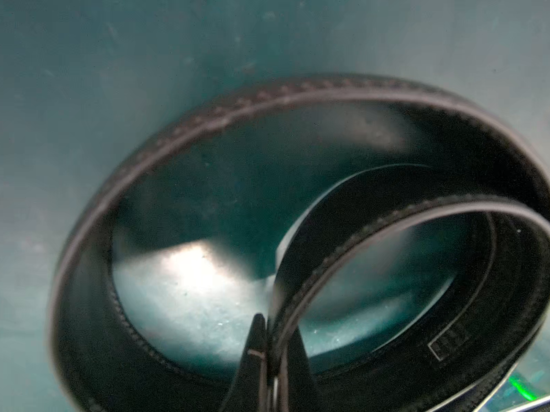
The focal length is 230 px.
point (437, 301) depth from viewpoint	0.15 meters
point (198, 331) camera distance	0.11 meters
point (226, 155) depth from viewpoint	0.08 meters
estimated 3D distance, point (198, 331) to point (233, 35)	0.12 meters
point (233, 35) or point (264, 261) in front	Point (233, 35)
